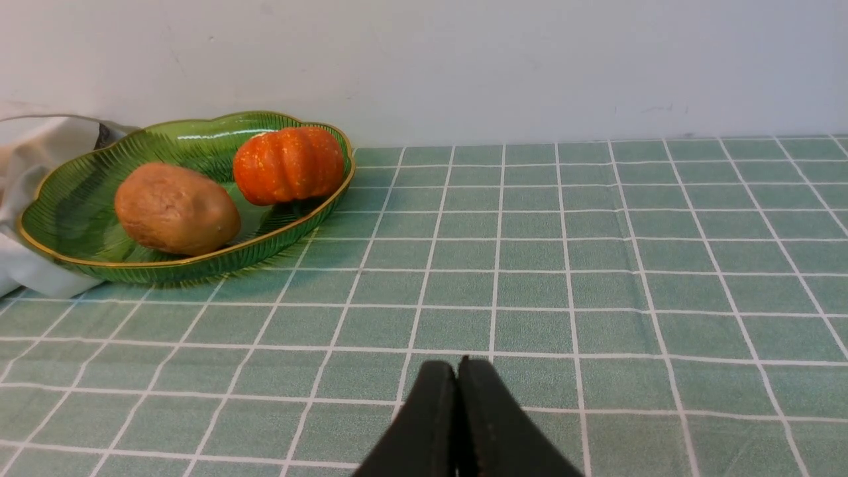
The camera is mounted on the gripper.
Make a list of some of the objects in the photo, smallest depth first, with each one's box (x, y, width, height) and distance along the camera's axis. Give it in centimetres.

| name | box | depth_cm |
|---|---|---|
| brown potato | [114, 162, 127, 94] | 40.5 |
| orange pumpkin | [233, 126, 111, 80] | 44.2 |
| green plate | [17, 111, 338, 173] | 47.8 |
| white cloth | [0, 102, 101, 196] | 52.3 |

